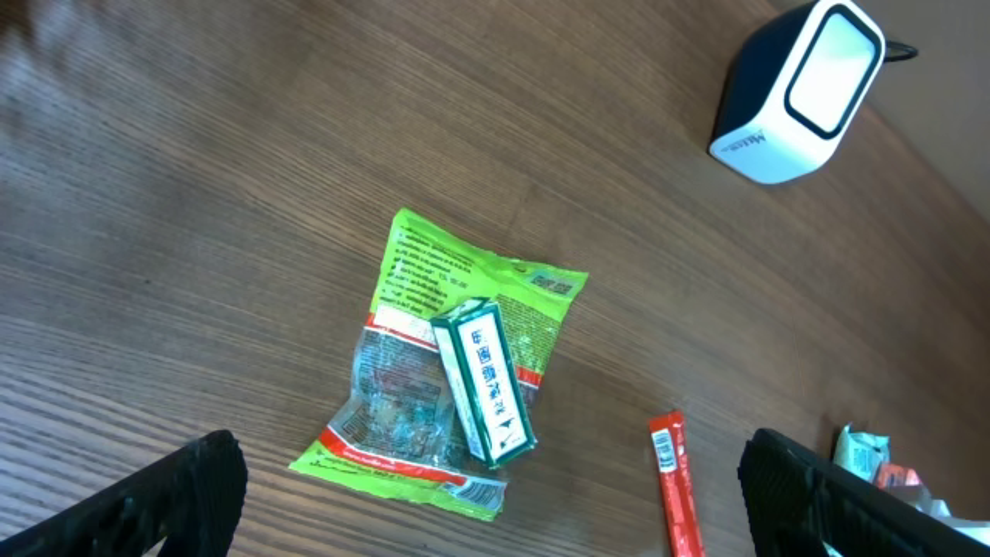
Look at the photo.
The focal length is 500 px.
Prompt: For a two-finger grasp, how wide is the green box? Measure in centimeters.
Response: Just about 3.7 centimetres.

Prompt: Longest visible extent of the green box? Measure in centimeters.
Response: My estimate is 9.6 centimetres.

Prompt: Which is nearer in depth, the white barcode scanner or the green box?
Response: The green box, I think.

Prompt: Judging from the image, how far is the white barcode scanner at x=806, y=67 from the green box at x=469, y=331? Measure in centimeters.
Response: About 32.4 centimetres, straight-line.

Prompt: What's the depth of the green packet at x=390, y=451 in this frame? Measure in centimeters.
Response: Maybe 28.2 centimetres.

